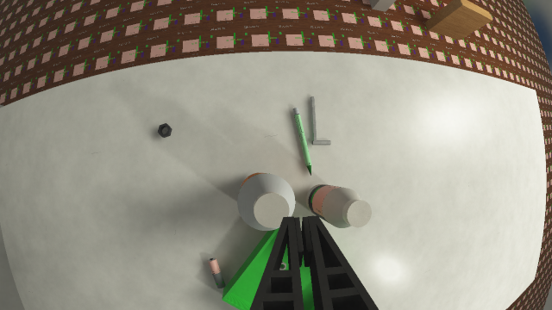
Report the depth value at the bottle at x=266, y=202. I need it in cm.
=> 19.4 centimeters.
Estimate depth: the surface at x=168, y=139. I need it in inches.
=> 13.5 inches.
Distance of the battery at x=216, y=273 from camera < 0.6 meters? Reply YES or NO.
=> YES.
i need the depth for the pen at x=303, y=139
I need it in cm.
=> 35.9 centimeters.
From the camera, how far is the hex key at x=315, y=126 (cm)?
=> 36.6 centimeters.
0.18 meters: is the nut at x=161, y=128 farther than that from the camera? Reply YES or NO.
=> YES.
